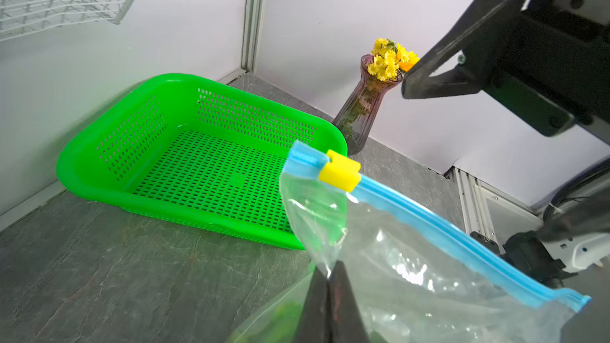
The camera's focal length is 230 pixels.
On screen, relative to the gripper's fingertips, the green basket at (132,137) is higher.
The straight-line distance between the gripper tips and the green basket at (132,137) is 40.5 cm.
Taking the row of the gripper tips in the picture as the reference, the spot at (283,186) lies above it.
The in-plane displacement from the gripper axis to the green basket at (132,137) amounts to 30.3 cm left and 5.9 cm down.
